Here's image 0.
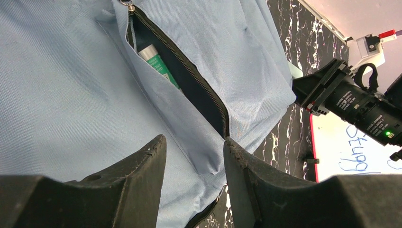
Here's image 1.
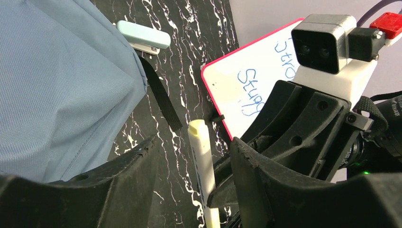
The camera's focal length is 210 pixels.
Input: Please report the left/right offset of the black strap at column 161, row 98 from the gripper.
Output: I'd say 7.3 cm to the left.
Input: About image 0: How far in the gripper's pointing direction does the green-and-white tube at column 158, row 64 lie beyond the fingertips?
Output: That'd be 10.5 cm.
